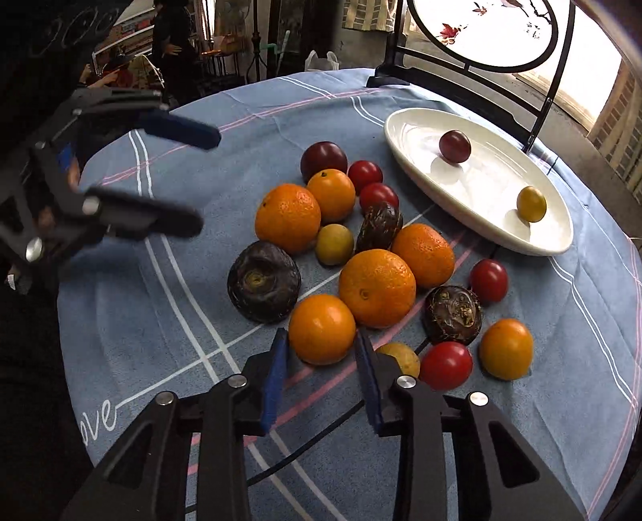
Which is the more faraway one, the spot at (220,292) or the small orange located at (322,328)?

spot at (220,292)

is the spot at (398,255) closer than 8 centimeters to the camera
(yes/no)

no

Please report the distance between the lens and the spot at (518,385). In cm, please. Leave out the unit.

11.4

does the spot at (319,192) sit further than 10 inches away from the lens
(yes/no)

no

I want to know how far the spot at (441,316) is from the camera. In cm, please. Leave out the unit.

13.1

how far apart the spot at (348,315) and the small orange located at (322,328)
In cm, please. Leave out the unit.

1.7

